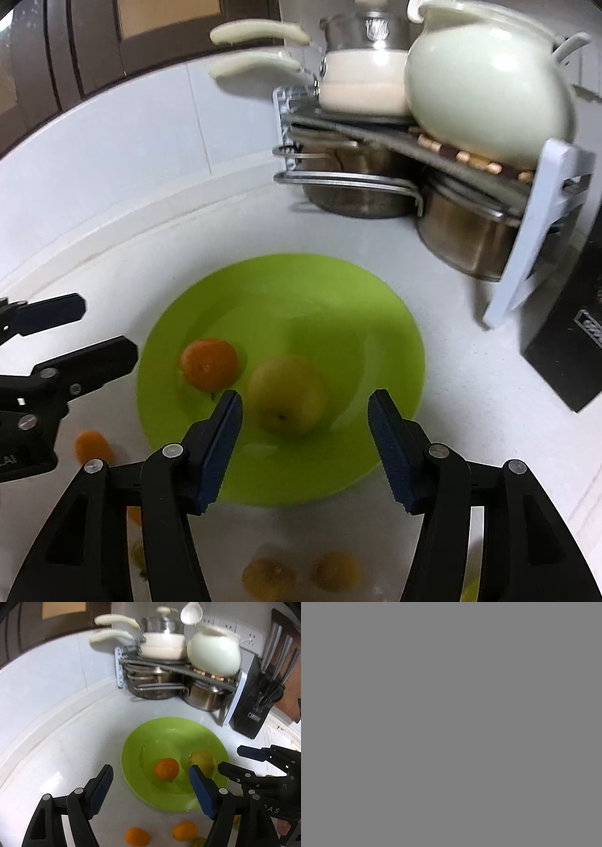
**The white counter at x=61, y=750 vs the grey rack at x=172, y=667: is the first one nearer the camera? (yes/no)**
Yes.

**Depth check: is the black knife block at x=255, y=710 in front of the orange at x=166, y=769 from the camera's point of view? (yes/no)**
No.

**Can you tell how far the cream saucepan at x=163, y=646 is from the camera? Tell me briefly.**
Roughly 30.7 centimeters from the viewpoint.

